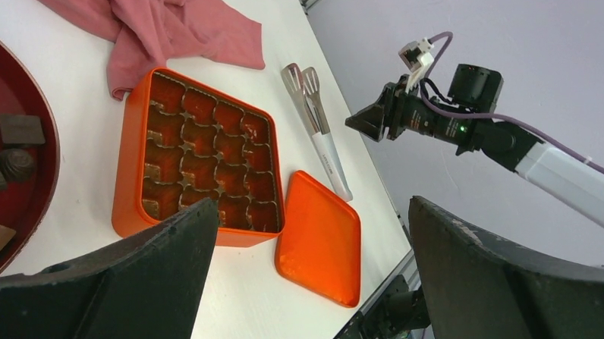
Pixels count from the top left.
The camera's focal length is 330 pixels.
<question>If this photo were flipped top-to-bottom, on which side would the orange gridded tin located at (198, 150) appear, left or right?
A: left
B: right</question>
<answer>A</answer>
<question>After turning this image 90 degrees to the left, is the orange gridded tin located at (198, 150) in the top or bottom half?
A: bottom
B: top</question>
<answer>A</answer>
